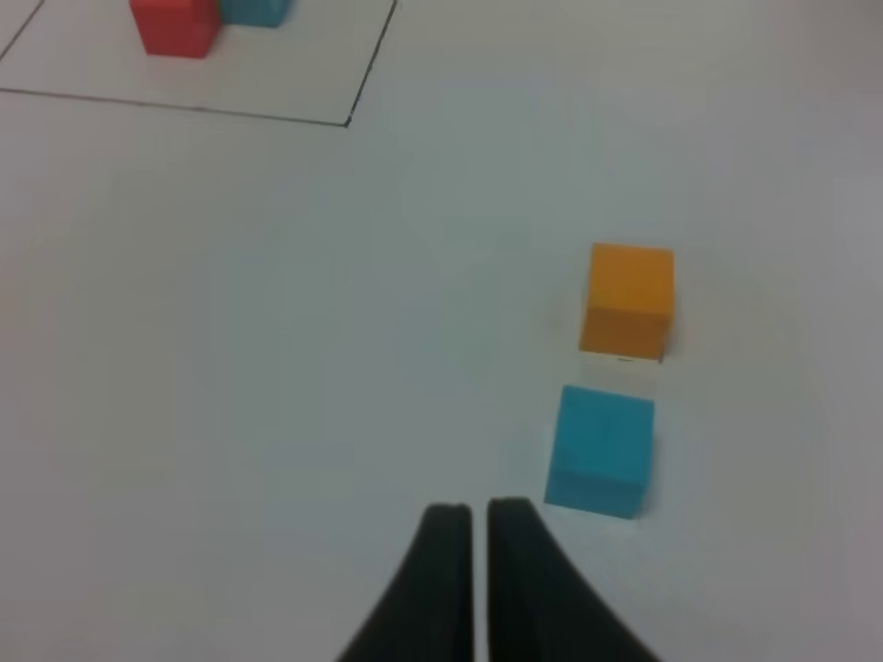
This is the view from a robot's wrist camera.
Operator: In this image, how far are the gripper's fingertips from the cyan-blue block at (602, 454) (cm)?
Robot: 24.1
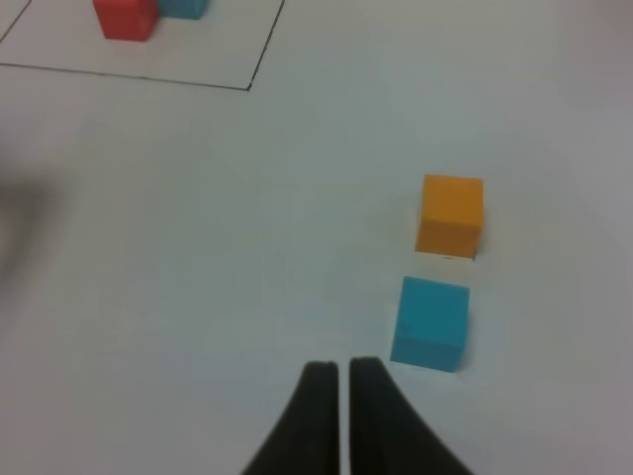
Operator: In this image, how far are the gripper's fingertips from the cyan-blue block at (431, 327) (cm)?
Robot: 24.0
